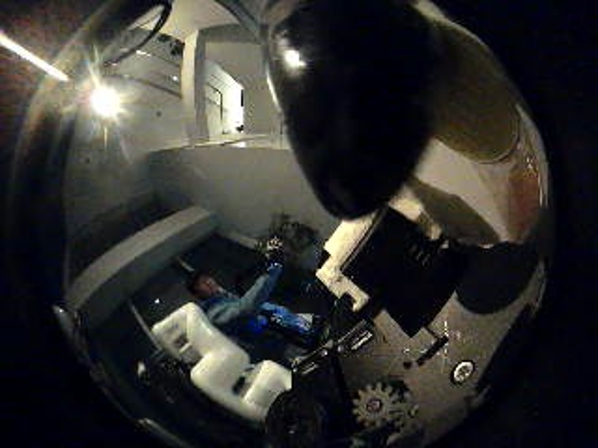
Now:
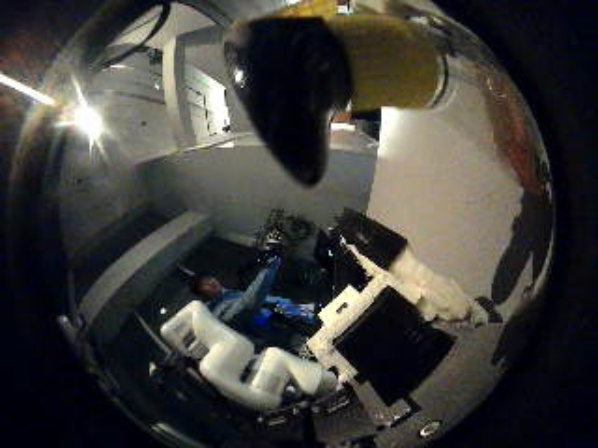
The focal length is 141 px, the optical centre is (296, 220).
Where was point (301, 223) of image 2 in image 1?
[306, 230]
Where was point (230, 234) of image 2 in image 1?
[233, 234]
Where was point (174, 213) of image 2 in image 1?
[179, 206]
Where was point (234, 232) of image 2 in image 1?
[237, 232]
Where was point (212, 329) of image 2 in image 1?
[206, 335]
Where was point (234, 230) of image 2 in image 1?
[237, 230]
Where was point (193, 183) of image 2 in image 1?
[201, 179]
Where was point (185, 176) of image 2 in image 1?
[195, 171]
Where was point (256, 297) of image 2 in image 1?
[254, 304]
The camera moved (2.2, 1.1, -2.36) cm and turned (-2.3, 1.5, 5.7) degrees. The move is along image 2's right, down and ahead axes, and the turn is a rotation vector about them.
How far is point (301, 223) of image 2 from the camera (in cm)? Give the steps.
In image 1: (306, 230)
Lens distortion: small
Without the rotation = (306, 230) rotated by (2.3, -1.5, -5.7) degrees = (303, 223)
Parallax in x = 303 − 301 = 2 px, too small to triangulate
Estimated depth ≈ 221.1 cm
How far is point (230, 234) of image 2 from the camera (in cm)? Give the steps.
In image 1: (233, 234)
Lens distortion: small
Without the rotation = (233, 234) rotated by (2.3, -1.5, -5.7) degrees = (230, 235)
Parallax in y = 235 − 234 = 1 px, too small to triangulate
Estimated depth ≈ 288.9 cm
